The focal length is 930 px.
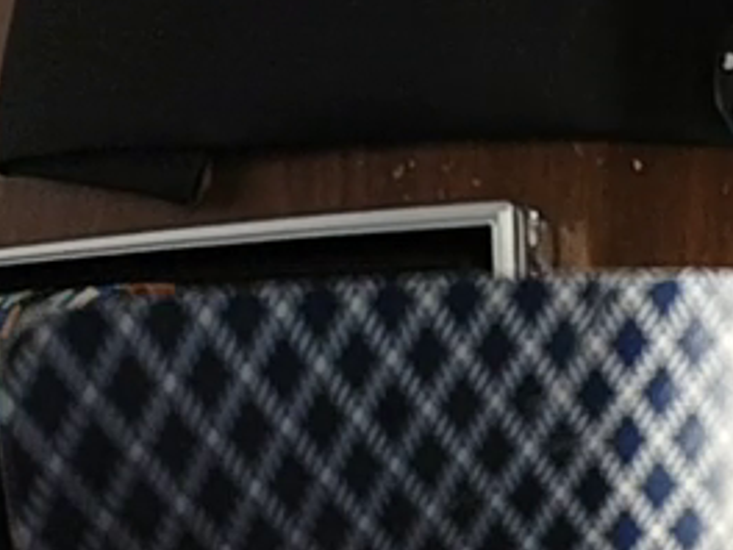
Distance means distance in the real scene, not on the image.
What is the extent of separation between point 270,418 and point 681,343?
0.94 inches

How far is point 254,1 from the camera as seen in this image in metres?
0.260

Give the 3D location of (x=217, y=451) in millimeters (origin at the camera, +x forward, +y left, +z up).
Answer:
(51, 8, -10)

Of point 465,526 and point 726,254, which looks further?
point 726,254

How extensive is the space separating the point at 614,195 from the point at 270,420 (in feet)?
0.585

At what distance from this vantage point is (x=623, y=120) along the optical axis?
8.32 inches

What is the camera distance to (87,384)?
0.166 ft

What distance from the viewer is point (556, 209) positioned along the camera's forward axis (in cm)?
22.2

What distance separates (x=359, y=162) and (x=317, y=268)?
40mm

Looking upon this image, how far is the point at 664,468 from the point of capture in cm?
5.2

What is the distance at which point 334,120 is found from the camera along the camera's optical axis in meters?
0.246

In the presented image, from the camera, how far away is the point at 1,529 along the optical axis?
0.289 meters

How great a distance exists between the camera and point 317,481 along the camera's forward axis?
0.170ft

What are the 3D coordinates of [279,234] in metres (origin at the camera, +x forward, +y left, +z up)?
(0.222, 0.021, 0.009)

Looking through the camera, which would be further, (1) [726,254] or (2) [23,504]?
(1) [726,254]

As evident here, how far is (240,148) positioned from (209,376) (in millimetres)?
213

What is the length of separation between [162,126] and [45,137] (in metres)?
0.045

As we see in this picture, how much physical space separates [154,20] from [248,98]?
4.6 centimetres

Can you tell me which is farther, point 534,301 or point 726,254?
point 726,254

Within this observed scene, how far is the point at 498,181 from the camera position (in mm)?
230

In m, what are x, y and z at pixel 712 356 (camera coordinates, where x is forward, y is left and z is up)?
(0.051, -0.020, -0.005)
